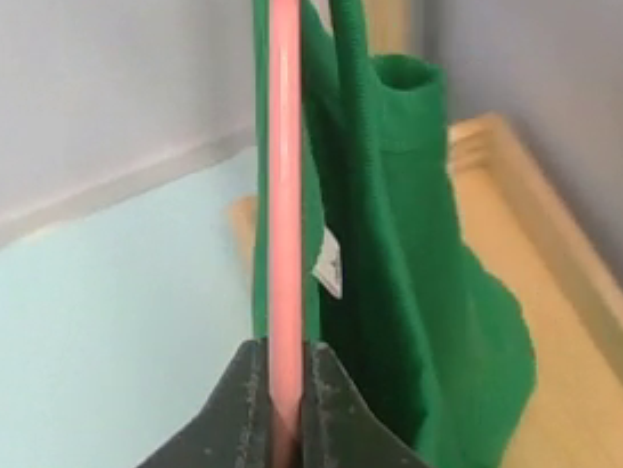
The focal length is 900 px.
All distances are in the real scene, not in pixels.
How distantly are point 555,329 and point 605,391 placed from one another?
0.059 meters

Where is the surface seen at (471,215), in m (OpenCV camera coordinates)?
(0.131, -0.015, 0.741)

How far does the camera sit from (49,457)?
65.8 cm

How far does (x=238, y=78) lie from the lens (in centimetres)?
79.1

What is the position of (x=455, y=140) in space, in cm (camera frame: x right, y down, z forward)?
(11.8, -7.7, 74.1)

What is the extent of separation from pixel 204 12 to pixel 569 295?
0.364 meters

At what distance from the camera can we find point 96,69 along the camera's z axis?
717mm

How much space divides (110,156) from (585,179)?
0.403 m

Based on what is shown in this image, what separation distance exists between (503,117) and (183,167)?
0.284 metres

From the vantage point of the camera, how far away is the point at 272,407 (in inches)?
4.40

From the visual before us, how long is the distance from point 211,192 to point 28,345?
0.203m

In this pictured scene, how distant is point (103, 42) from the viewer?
2.302ft

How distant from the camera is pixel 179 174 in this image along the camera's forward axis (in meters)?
0.806

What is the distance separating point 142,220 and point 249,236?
126 mm

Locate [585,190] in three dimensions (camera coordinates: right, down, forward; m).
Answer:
(0.205, -0.032, 0.674)

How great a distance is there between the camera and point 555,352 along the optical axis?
665mm

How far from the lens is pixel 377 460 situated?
0.093m

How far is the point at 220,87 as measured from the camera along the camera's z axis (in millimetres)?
789
